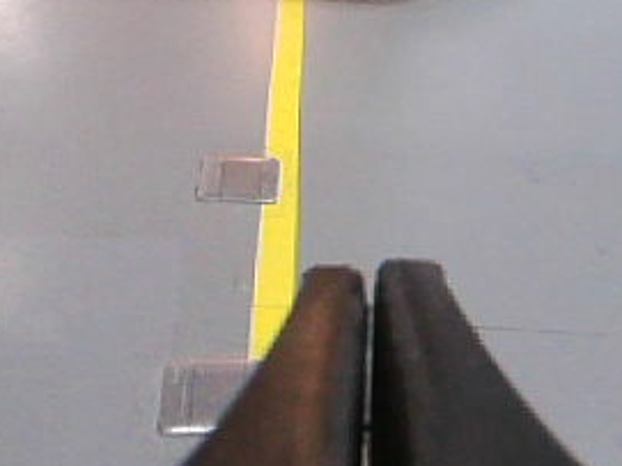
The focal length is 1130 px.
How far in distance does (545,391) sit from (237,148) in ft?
2.156

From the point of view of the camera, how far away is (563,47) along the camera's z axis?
2137 millimetres

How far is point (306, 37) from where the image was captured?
6.971 ft

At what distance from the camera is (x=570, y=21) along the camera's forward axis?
7.321 ft

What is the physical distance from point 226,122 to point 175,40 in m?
0.299

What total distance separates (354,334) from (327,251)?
4.946ft

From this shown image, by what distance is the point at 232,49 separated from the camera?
2.078 metres

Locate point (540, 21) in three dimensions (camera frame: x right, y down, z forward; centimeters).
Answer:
(46.0, -41.9, 222.5)

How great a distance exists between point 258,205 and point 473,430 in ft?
5.338

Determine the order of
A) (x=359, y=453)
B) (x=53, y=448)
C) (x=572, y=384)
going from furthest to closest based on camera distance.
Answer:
1. (x=572, y=384)
2. (x=53, y=448)
3. (x=359, y=453)

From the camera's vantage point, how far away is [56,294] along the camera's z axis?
1.536 metres

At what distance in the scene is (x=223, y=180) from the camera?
1753 mm

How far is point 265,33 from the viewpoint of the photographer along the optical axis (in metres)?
2.134

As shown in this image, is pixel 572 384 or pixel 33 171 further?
pixel 33 171

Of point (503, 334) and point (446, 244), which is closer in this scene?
point (503, 334)

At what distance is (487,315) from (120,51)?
91.0 centimetres

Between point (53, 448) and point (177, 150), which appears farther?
point (177, 150)

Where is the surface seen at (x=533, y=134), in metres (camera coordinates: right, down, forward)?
(0.373, -0.163, 1.884)

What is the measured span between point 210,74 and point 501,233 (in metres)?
0.633

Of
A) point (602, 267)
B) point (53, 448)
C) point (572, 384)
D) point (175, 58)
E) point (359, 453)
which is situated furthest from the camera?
point (175, 58)

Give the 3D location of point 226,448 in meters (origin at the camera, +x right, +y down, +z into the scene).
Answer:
(-0.006, 0.016, 0.090)

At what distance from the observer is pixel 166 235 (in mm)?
1642

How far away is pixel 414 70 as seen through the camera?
204.4cm
